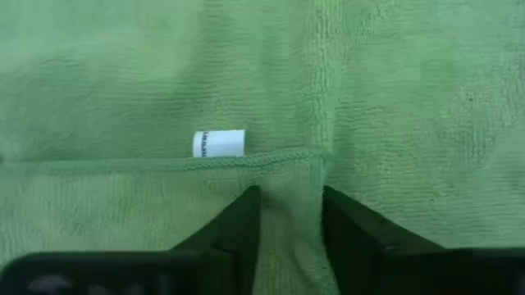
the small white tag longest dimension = 21 mm
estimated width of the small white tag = 11 mm
